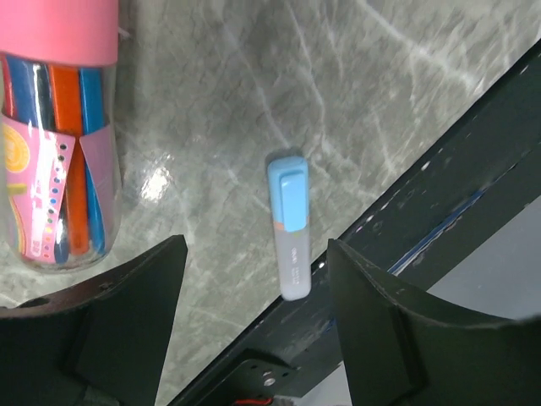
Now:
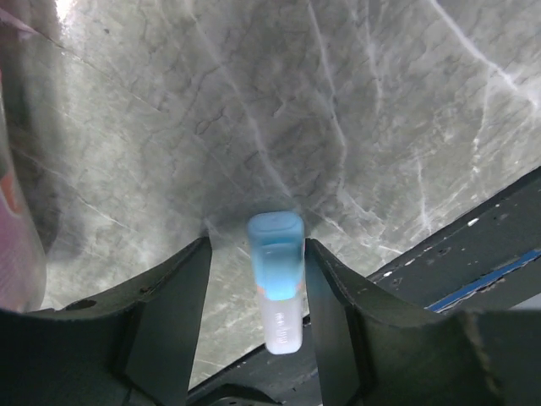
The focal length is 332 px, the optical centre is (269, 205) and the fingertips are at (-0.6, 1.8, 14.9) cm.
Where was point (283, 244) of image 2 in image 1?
[296, 175]
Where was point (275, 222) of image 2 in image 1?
[288, 161]
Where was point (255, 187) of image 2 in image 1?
[264, 141]
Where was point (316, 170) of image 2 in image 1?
[305, 125]
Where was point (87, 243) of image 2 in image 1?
[143, 195]
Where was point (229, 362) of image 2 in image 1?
[248, 322]
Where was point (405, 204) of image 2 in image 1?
[372, 151]
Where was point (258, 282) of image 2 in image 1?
[276, 217]
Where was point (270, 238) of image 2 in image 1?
[287, 172]
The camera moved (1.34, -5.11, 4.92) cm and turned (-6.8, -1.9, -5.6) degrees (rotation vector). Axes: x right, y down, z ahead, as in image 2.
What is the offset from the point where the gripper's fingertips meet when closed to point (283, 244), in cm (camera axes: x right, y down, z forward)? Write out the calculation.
In image 1: (296, 175)
Lens distortion: small
Without the rotation = (296, 175) rotated by (6.8, 1.9, 5.6) degrees = (313, 138)
Shift in y = 138 - 244 = -106 px
Pixels from centre = 138 - 205 = -67 px
Depth = (focal length * move down - pixels from centre * move ahead) / shift = (332 * (-5.11) - (-67) * 4.92) / (-106) = (-1696.52 - (-329.64)) / (-106) = -1366.88 / (-106) = 12.9 cm
Right of the camera = (x - centre x) * depth / focal length = (283 - 269) * 12.9 / 332 = 0.5 cm
Down from the camera = (y - centre y) * depth / focal length = (244 - 205) * 12.9 / 332 = 1.5 cm
Offset = (right, down, depth) - fingertips = (0.5, 1.5, 12.9) - (-0.6, 1.8, 14.9) = (1.1, -0.3, -2.0) cm
Between the fingers? maybe
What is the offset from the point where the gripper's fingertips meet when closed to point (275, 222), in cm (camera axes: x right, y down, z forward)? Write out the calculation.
In image 1: (288, 161)
Lens distortion: small
Without the rotation = (288, 161) rotated by (6.8, 1.9, 5.6) degrees = (306, 123)
Shift in y = 123 - 222 = -99 px
Pixels from centre = 123 - 205 = -82 px
Depth = (focal length * move down - pixels from centre * move ahead) / shift = (332 * (-5.11) - (-82) * 4.92) / (-99) = (-1696.52 - (-403.44)) / (-99) = -1293.08 / (-99) = 13.1 cm
Right of the camera = (x - centre x) * depth / focal length = (275 - 269) * 13.1 / 332 = 0.2 cm
Down from the camera = (y - centre y) * depth / focal length = (222 - 205) * 13.1 / 332 = 0.7 cm
Offset = (right, down, depth) - fingertips = (0.2, 0.7, 13.1) - (-0.6, 1.8, 14.9) = (0.8, -1.1, -1.8) cm
Between the fingers? no
